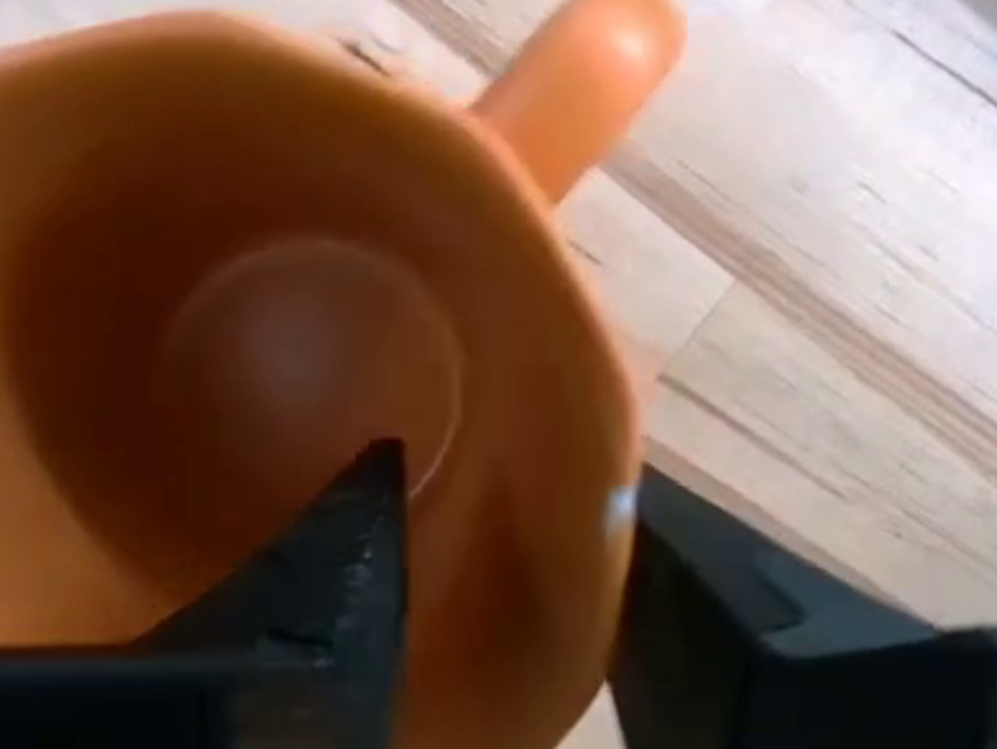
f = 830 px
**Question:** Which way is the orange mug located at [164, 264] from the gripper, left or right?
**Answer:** left

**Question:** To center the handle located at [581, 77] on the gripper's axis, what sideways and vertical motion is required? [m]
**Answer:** 0.021 m to the right and 0.045 m up

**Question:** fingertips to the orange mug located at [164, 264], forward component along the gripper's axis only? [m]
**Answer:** 0.031 m

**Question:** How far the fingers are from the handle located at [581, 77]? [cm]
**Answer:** 8.9 cm

